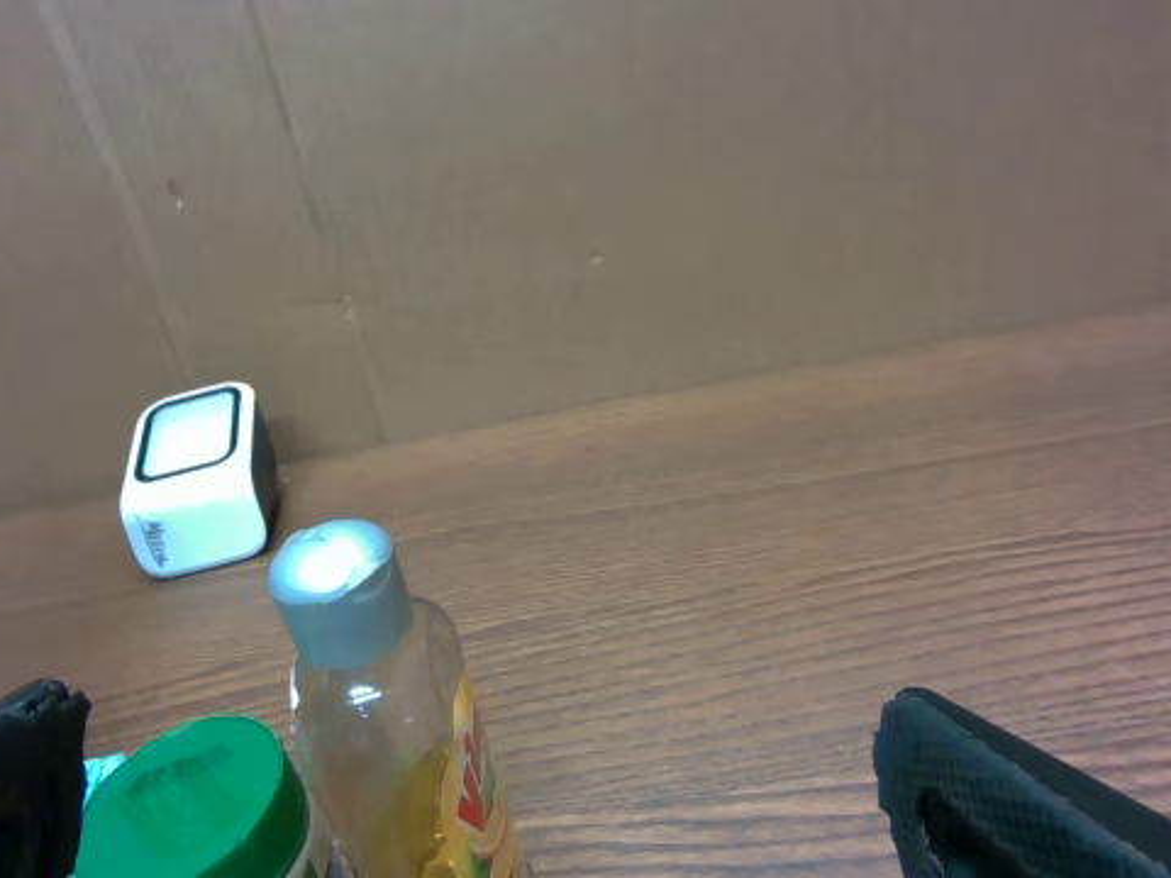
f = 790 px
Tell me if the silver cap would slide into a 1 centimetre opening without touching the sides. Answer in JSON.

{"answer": false}

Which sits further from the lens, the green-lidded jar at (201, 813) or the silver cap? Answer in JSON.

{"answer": "green-lidded jar"}

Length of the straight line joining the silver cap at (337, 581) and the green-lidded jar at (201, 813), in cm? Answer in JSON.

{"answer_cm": 10.6}

